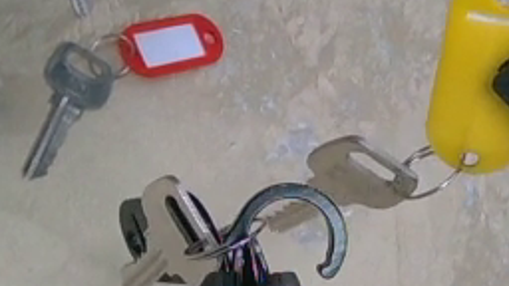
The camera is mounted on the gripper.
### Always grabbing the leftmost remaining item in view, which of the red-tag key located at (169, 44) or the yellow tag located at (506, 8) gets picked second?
The yellow tag

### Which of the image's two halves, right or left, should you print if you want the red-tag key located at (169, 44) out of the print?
Right

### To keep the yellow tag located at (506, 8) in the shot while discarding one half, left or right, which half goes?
Left

